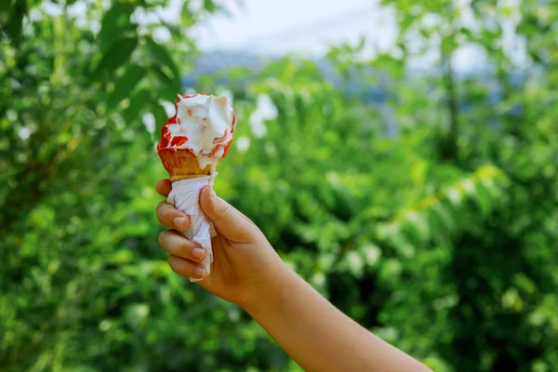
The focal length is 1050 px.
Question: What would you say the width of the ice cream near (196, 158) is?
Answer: 2.4 inches

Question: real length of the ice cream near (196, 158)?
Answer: 6.9 inches

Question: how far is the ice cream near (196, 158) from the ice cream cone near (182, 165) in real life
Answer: 0.6 inches

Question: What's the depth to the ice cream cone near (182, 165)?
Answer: 39.3 inches

